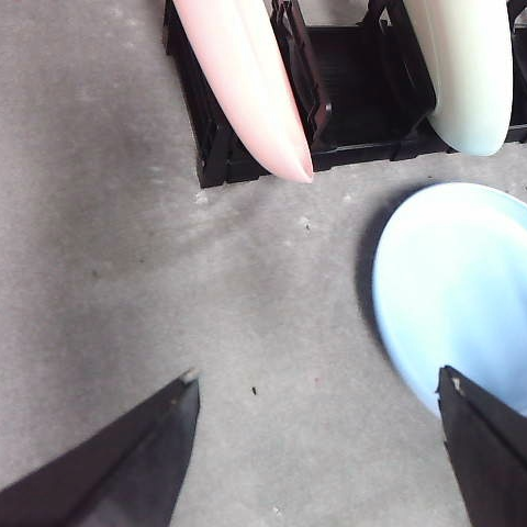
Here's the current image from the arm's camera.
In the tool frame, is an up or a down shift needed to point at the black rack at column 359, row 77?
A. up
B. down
A
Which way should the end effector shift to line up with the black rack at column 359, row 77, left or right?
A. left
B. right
B
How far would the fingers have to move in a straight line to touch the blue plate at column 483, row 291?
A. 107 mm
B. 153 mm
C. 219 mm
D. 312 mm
D
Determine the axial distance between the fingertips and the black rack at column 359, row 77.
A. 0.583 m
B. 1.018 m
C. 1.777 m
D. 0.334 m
D
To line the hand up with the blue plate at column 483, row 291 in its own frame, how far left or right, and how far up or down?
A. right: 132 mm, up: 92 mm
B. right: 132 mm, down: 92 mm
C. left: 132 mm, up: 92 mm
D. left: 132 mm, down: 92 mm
B
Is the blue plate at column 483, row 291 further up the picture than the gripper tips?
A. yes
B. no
A
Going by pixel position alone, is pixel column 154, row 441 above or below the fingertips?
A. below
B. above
A
